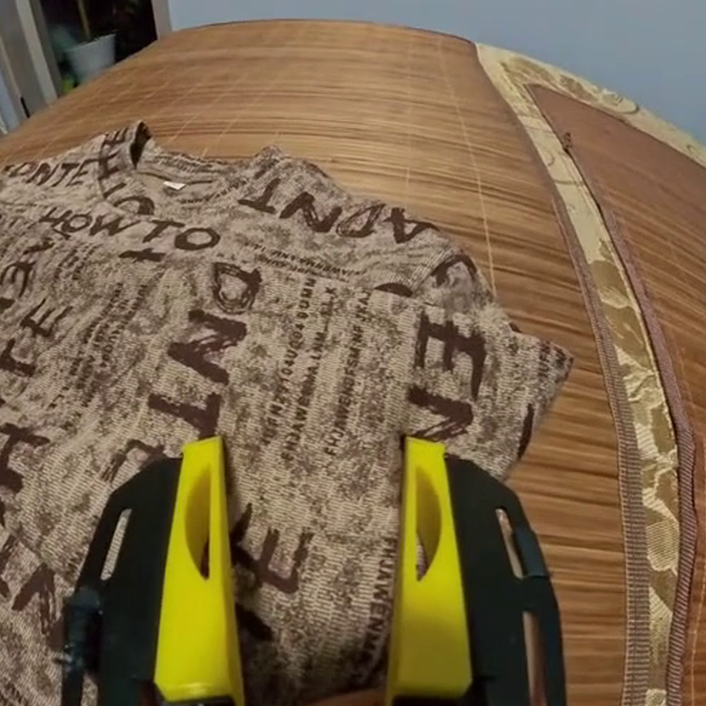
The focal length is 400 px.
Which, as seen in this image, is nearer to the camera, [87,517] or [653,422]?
[87,517]

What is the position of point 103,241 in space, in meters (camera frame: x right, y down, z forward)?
(-0.183, -0.094, 0.269)

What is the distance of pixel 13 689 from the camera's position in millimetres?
91

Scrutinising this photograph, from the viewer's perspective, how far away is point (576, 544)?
161mm

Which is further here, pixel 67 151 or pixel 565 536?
pixel 67 151

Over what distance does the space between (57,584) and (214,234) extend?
0.766 ft

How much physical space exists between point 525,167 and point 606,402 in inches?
11.53

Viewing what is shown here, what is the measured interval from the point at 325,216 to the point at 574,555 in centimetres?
26.1

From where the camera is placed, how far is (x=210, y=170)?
1.090 feet

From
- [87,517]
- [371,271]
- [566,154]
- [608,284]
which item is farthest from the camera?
[566,154]

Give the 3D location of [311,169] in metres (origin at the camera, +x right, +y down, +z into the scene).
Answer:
(-0.030, -0.144, 0.304)

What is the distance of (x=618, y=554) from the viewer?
0.159m

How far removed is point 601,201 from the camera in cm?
38.5

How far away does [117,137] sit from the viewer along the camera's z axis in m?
0.337

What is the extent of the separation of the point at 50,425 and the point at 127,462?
0.059 metres

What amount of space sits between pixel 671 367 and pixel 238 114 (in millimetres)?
490

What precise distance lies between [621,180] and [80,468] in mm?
624

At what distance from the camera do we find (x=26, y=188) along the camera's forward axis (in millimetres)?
335

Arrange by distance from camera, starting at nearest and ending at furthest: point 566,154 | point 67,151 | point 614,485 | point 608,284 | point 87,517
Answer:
point 87,517
point 614,485
point 608,284
point 67,151
point 566,154

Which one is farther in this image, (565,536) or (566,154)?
(566,154)

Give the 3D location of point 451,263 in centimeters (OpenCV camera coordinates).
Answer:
(5.5, -5.3, 22.9)

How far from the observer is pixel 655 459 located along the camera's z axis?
0.195m

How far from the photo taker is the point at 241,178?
30.3cm
